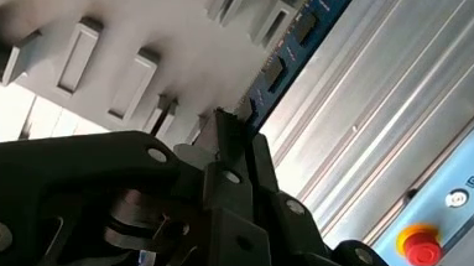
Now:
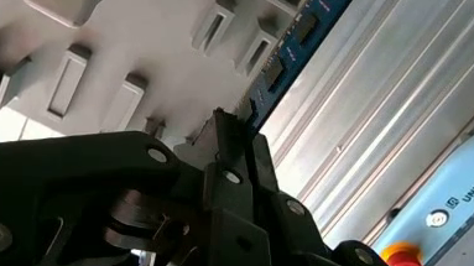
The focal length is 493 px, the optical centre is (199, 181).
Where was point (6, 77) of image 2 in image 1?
[16, 49]
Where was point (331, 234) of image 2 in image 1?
[343, 219]
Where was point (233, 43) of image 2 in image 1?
[250, 15]
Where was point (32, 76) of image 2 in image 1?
[42, 50]
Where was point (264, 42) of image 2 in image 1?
[282, 13]
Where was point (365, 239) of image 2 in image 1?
[380, 223]
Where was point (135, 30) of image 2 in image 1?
[148, 2]
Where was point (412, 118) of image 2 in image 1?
[432, 94]
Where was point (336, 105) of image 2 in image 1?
[353, 82]
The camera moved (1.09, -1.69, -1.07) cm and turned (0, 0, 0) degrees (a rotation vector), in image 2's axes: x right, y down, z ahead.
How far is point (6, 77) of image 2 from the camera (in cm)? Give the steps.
In image 1: (16, 49)
Lens distortion: small
With the camera's turn undone = (16, 49) rotated by (0, 0, 0) degrees = (16, 49)
Disparity in y = 49 - 77 = -28 px
Pixels from centre = 49 - 181 = -132 px
Depth = (focal length * move down - pixels from centre * move ahead) / disparity = (493 * (-1.69) - (-132) * (-1.07)) / (-28) = (-833.17 - 141.24) / (-28) = -974.41 / (-28) = 34.8 cm
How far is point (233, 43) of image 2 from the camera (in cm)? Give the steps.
In image 1: (250, 15)
Lens distortion: small
With the camera's turn undone = (250, 15) rotated by (0, 0, 0) degrees = (250, 15)
Disparity in y = 15 - 43 = -28 px
Pixels from centre = 15 - 181 = -166 px
Depth = (focal length * move down - pixels from centre * move ahead) / disparity = (493 * (-1.69) - (-166) * (-1.07)) / (-28) = (-833.17 - 177.62) / (-28) = -1010.79 / (-28) = 36.1 cm
